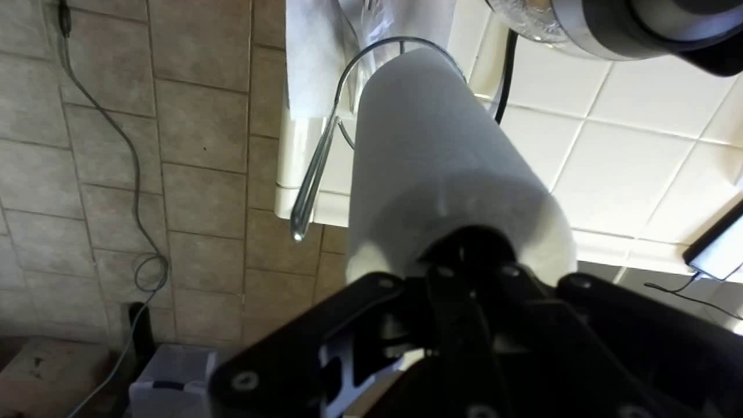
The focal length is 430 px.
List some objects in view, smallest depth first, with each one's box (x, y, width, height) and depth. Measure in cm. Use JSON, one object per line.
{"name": "white paper towel sheet", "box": [286, 0, 171, 120], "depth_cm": 44.8}
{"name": "smartphone", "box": [683, 200, 60, 80], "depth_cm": 61.2}
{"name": "clear plastic storage box", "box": [129, 344, 88, 74], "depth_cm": 182.0}
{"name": "cardboard box", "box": [0, 338, 110, 80], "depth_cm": 182.6}

